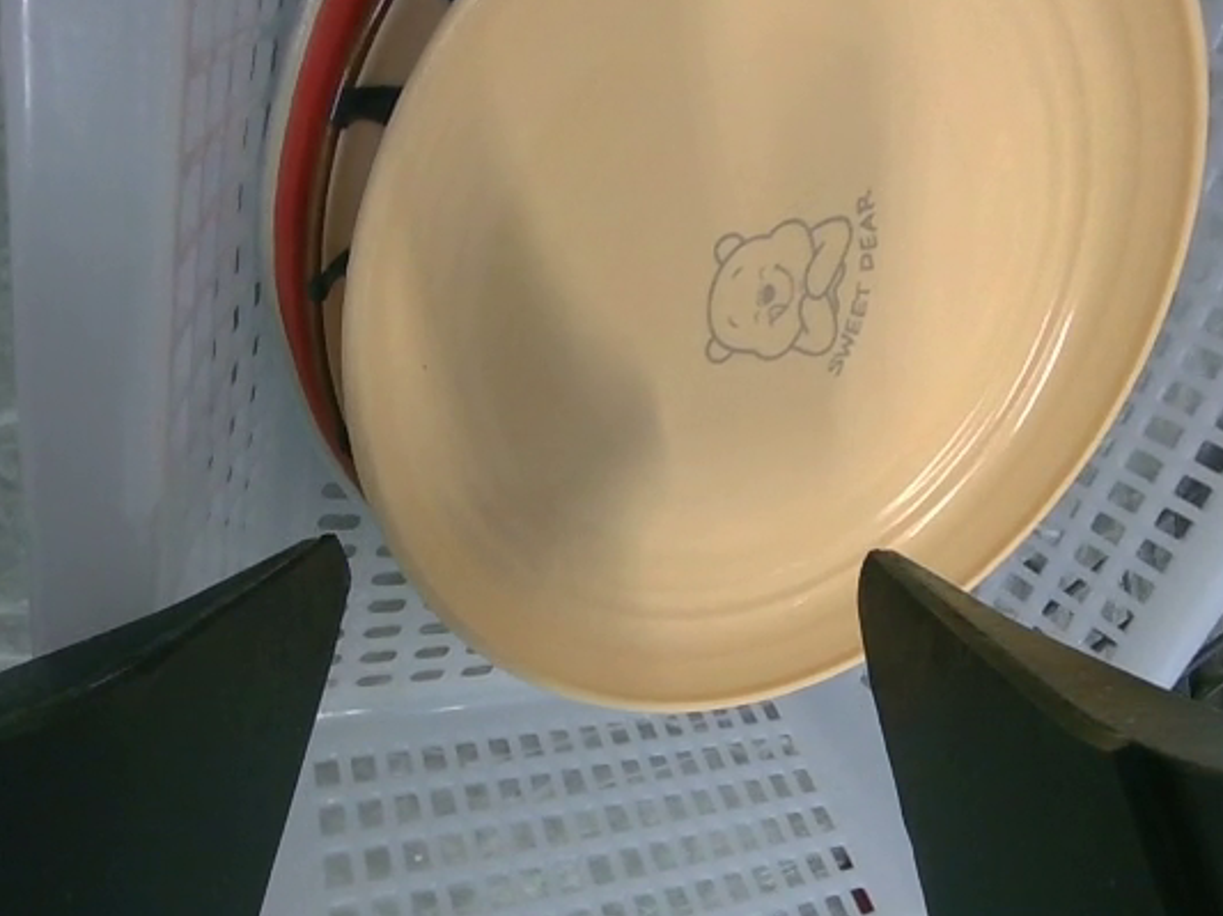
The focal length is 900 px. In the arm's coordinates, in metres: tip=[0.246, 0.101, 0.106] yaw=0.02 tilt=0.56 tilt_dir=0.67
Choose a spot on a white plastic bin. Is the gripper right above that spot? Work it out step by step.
White plastic bin: at (496, 839)
Spot straight below the gripper: (506, 431)
Error right in the picture ≈ -0.011 m
Error up in the picture ≈ -0.134 m
Picture right, in the arm's axes = (cos(yaw), sin(yaw)) = (cos(0.02), sin(0.02)) = (1.000, 0.020)
Picture up, in the arm's axes = (-sin(yaw), cos(yaw)) = (-0.020, 1.000)
Move = error right · picture right + error up · picture up = -0.011 · (1.000, 0.020) + (-0.134) · (-0.020, 1.000) = (-0.008, -0.134) m
Goal = tip + move = (0.246, 0.101) + (-0.008, -0.134) = (0.238, -0.033) m
Distance to move = √((-0.008)² + (-0.134)²) = 0.134 m
Lined up (within 0.02 m)? 0.134 ≥ 0.02, so no
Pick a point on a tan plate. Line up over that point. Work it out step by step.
Tan plate: at (779, 216)
Spot straight below the gripper: (506, 431)
Error right in the picture ≈ 0.065 m
Error up in the picture ≈ 0.036 m
Picture right, in the arm's axes = (cos(yaw), sin(yaw)) = (cos(0.02), sin(0.02)) = (1.000, 0.020)
Picture up, in the arm's axes = (-sin(yaw), cos(yaw)) = (-0.020, 1.000)
Move = error right · picture right + error up · picture up = 0.065 · (1.000, 0.020) + 0.036 · (-0.020, 1.000) = (0.064, 0.037) m
Goal = tip + move = (0.246, 0.101) + (0.064, 0.037) = (0.310, 0.138) m
Distance to move = √(0.064² + 0.037²) = 0.074 m
Lined up before moving (within 0.02 m)? 0.074 ≥ 0.02, so no
